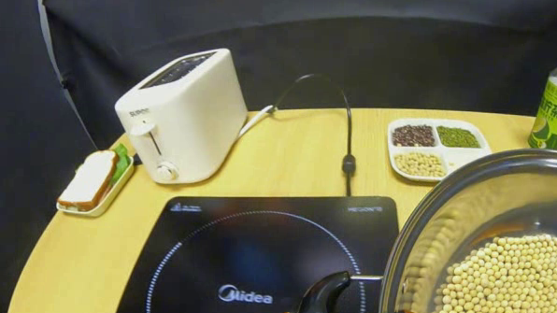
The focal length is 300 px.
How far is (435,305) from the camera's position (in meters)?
0.147

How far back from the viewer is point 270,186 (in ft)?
1.269

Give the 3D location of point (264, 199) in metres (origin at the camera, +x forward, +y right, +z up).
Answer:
(0.303, -0.015, -0.049)

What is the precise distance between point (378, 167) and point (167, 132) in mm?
277

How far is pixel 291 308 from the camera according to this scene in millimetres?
197

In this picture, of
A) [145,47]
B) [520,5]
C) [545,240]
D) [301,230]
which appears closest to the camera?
[545,240]

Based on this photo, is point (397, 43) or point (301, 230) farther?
point (397, 43)

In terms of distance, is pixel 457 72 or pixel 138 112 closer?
pixel 138 112

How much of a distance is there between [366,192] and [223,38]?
44.8 cm

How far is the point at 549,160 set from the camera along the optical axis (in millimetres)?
148

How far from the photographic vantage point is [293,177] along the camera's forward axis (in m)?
0.394

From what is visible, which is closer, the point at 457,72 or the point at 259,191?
the point at 259,191

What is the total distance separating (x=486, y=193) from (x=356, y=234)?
0.122 metres

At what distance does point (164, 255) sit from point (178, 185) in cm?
17.3

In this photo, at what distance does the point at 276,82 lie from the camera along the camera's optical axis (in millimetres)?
606

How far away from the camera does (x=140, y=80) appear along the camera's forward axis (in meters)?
0.633

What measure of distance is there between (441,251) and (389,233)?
81 millimetres

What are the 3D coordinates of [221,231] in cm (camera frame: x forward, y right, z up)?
(27.6, -5.7, -7.8)

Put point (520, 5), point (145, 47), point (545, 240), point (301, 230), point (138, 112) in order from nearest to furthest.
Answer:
point (545, 240) < point (301, 230) < point (138, 112) < point (520, 5) < point (145, 47)

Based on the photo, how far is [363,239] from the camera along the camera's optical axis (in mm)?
239

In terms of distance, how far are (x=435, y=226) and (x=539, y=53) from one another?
0.607 metres

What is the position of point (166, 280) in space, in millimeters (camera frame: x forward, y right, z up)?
(236, -108, -119)

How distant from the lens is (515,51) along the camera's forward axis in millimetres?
443
